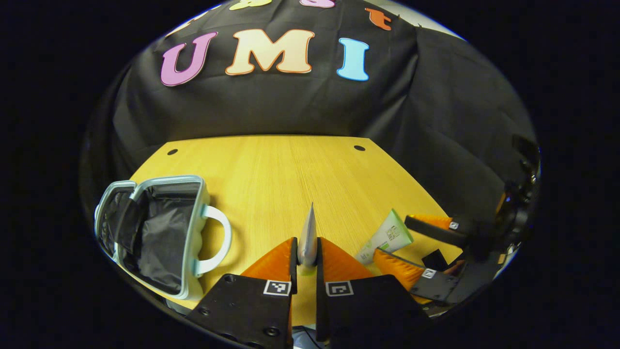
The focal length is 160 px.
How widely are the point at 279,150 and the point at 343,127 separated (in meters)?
0.364

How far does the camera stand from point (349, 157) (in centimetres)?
58.0

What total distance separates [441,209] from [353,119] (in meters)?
0.603

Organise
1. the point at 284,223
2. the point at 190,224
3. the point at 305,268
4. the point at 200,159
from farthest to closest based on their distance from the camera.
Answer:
the point at 200,159 → the point at 284,223 → the point at 190,224 → the point at 305,268

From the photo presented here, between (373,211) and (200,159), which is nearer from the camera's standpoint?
(373,211)

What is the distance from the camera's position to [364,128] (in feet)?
2.449

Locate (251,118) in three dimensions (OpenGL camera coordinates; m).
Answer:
(-0.257, 0.295, -0.596)

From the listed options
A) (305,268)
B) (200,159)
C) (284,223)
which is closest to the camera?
(305,268)

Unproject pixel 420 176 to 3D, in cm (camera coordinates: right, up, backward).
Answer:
(58.2, 0.9, -66.7)

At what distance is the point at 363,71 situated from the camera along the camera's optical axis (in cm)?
52.2

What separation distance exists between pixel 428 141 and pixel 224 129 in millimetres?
977

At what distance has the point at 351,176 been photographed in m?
0.479

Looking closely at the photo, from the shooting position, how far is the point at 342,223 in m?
0.325

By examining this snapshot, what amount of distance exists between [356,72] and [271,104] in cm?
42.5

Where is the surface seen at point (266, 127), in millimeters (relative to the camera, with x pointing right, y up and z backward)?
(-197, 259, -648)

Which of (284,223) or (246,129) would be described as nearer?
(284,223)

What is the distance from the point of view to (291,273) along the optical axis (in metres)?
0.078

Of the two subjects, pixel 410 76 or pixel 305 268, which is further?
pixel 410 76

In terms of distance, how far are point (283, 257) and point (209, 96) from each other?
70.6cm

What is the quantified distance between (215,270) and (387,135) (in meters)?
0.973

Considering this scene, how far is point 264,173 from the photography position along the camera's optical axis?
439 mm

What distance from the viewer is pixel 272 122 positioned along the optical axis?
2.087ft

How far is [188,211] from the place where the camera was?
268 millimetres
